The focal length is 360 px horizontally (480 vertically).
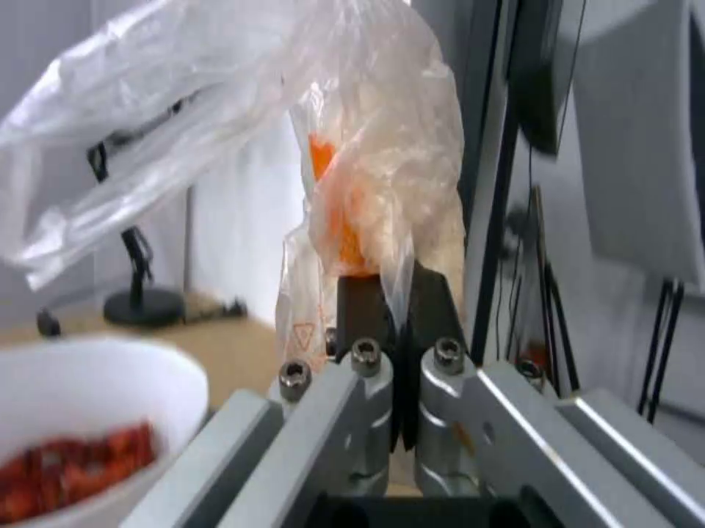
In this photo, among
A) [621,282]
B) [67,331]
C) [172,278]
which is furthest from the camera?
[621,282]

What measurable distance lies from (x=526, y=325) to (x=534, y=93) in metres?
2.09

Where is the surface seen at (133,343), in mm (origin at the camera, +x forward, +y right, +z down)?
(391, -245, 68)

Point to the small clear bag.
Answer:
(366, 147)

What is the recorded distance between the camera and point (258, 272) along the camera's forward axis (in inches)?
30.91

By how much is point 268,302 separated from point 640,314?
2.45 metres

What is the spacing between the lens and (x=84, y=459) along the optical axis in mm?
348

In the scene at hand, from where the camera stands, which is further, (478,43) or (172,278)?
(172,278)

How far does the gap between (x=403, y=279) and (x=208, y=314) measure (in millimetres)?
695

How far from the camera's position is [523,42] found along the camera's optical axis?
0.52m

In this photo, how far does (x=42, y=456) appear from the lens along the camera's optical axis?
1.116 feet

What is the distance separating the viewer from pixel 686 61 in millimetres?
1007

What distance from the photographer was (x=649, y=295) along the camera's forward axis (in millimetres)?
2168

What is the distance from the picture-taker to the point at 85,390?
1.229ft

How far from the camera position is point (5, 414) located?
0.33m

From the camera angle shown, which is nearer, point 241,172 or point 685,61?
point 241,172

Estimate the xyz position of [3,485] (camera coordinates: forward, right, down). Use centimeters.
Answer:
(31.2, -30.9, 14.9)

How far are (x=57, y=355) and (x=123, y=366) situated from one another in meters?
0.06
